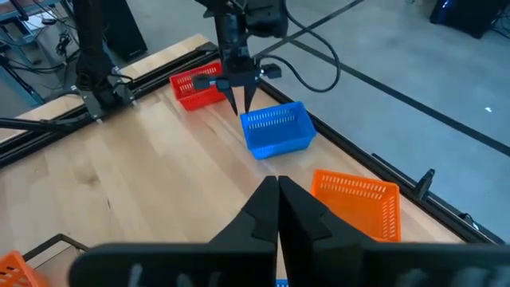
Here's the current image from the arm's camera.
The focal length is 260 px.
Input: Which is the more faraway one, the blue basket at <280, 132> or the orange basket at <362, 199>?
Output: The blue basket.
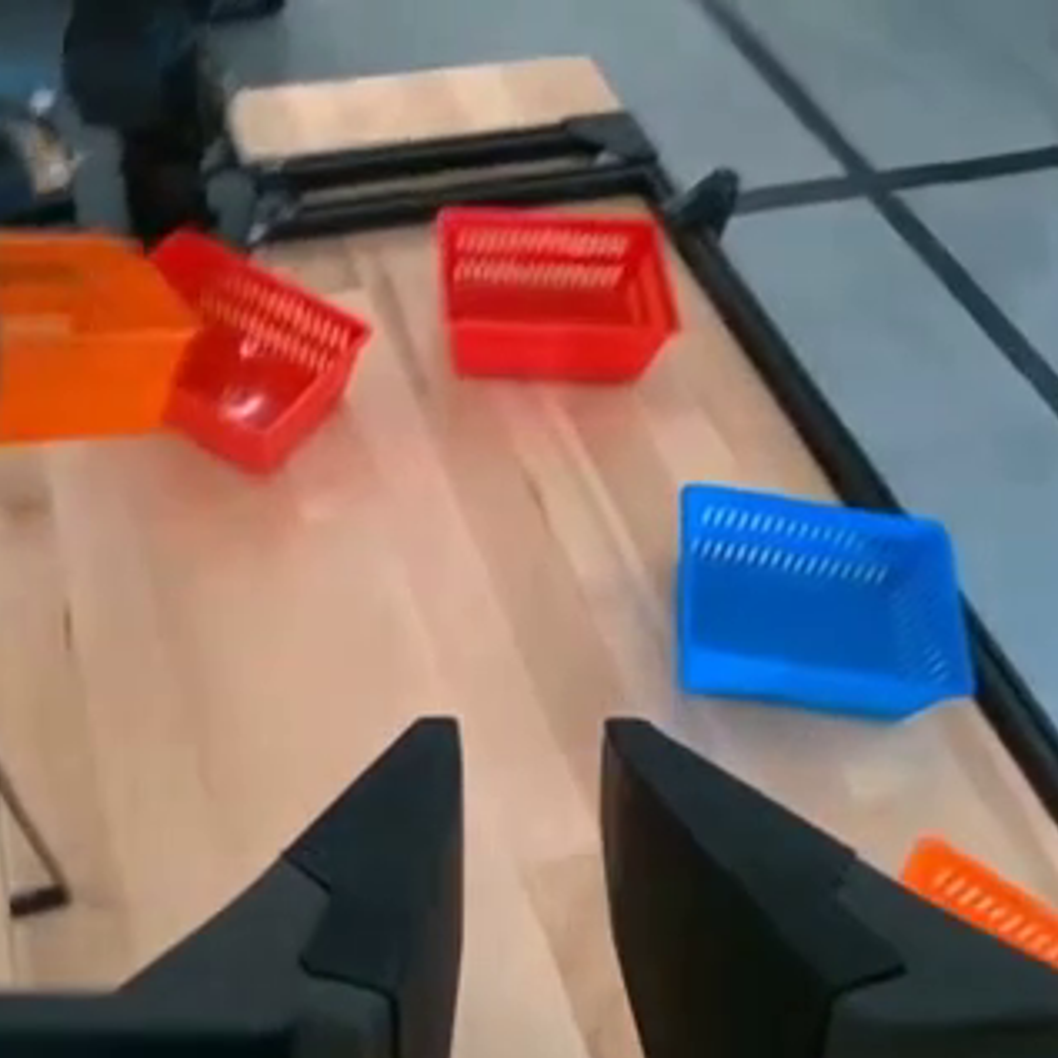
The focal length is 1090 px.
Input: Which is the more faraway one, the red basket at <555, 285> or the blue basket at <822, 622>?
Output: The red basket.
